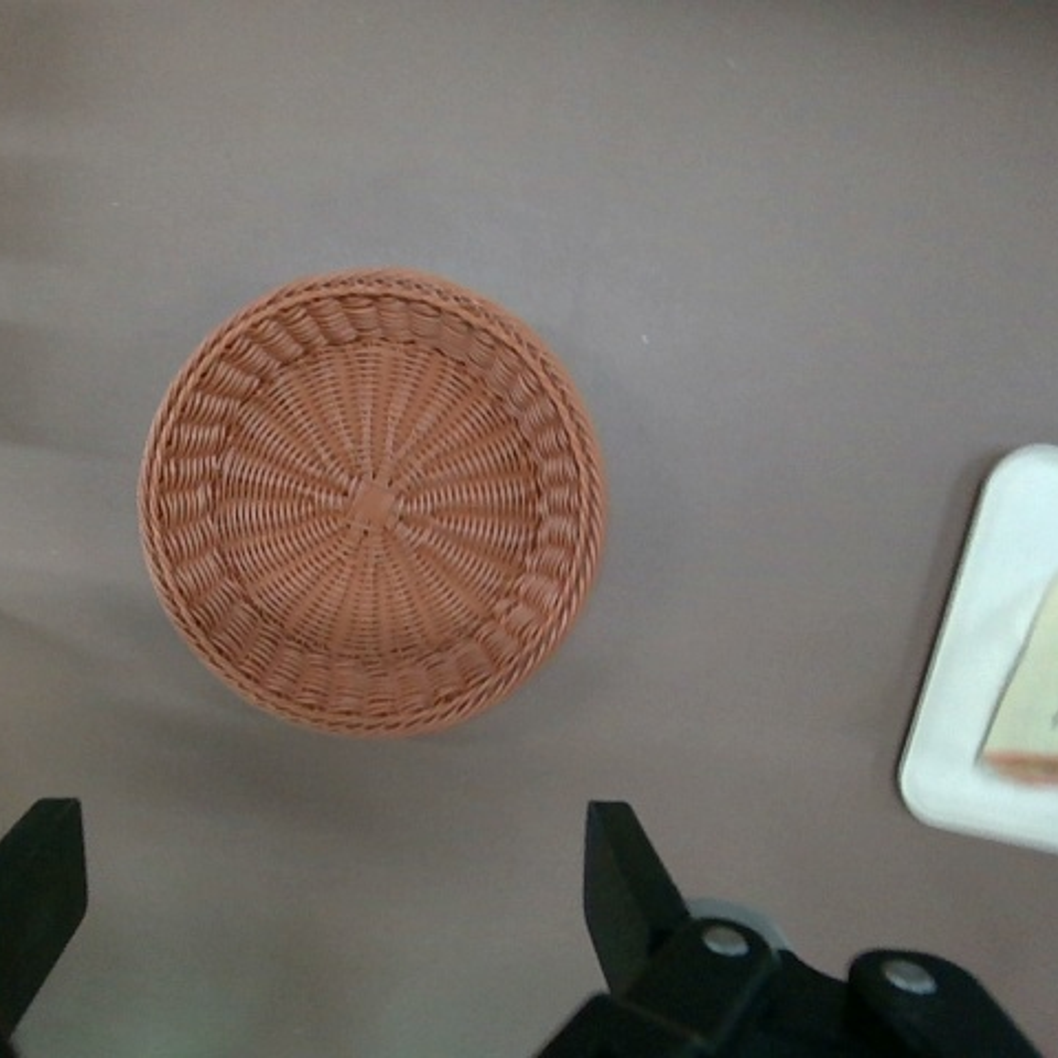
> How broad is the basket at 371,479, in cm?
28.7
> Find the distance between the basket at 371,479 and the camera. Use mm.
572
